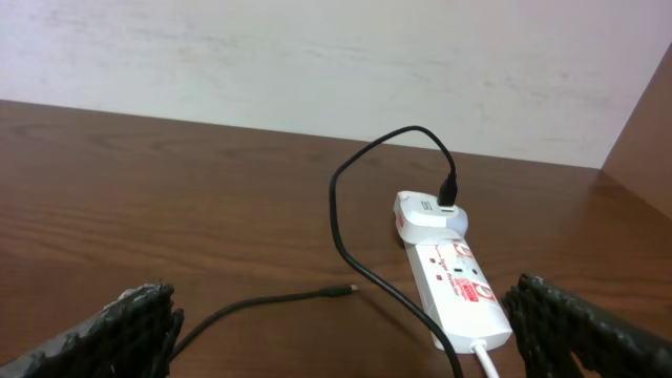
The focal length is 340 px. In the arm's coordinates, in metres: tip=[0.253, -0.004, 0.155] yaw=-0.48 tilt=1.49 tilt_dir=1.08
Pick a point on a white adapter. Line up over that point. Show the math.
White adapter: pixel (425, 213)
Spot straight below the gripper: below the image
Offset right in the image ≈ 0.108 m
Offset up in the image ≈ 0.231 m
Image right, in the arm's axes = (cos(yaw), sin(yaw)) = (cos(-0.48), sin(-0.48)) = (0.887, -0.462)
Image up, in the arm's axes = (-sin(yaw), cos(yaw)) = (0.462, 0.887)
Move = offset right × image right + offset up × image up = 0.108 × (0.887, -0.462) + 0.231 × (0.462, 0.887) = (0.203, 0.155) m
New position = tip + move = (0.253, -0.004) + (0.203, 0.155) = (0.456, 0.151) m
Length of the move = √(0.203² + 0.155²) = 0.255 m
Lined up to begin with (within 0.02 m)? 0.255 ≥ 0.02, so no
